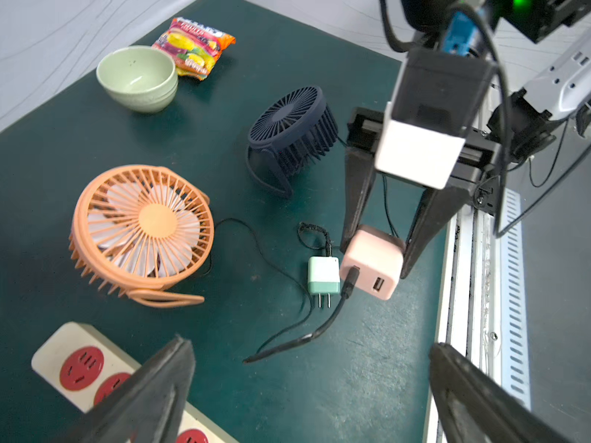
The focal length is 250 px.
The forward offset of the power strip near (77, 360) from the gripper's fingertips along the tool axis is 9.8 centimetres.
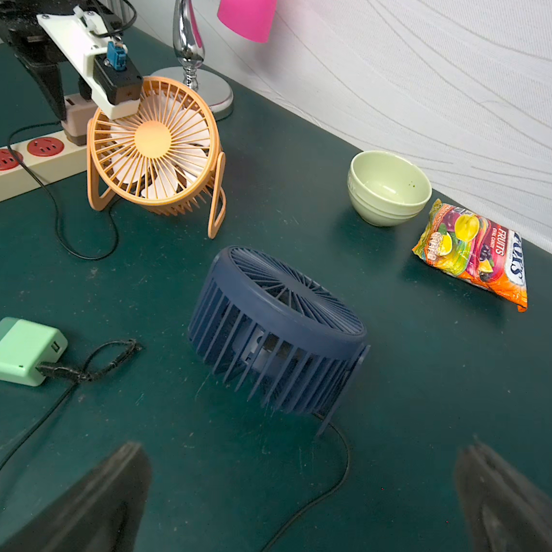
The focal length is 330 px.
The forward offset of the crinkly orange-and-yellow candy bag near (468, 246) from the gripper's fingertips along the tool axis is 34.3 centimetres.
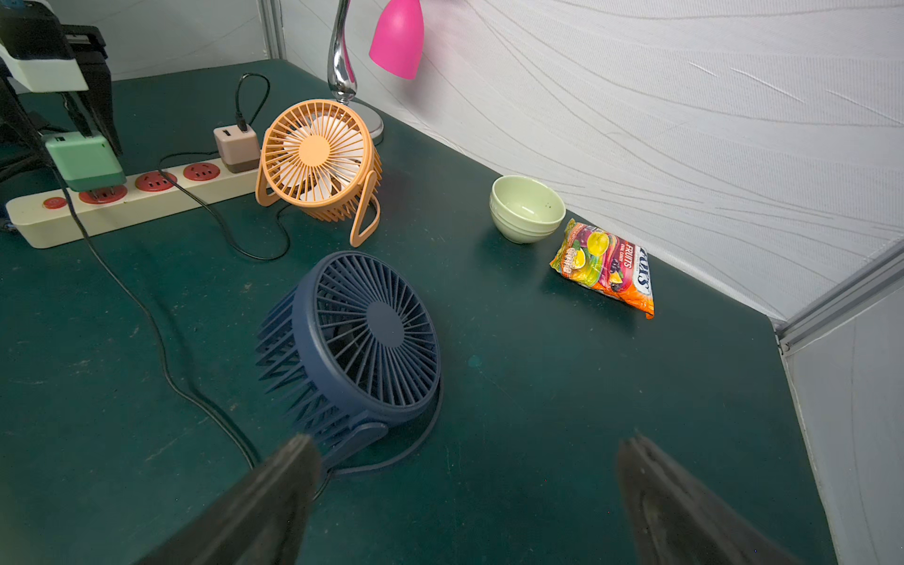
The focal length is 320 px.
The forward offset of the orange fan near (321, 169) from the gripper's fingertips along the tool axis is 32.8 centimetres.
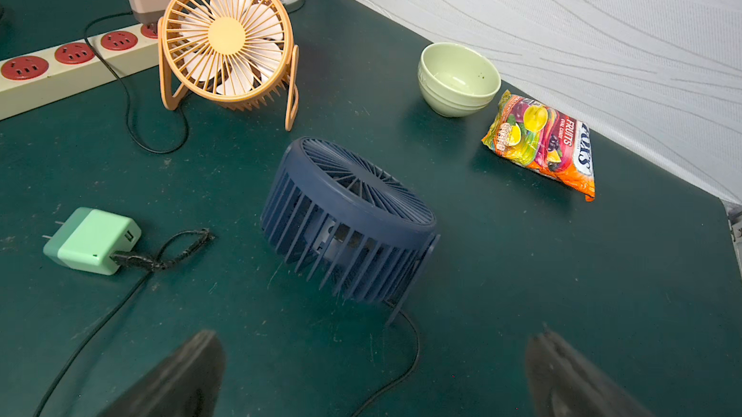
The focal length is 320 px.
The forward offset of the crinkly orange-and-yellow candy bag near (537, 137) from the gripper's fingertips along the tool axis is 34.4 centimetres.
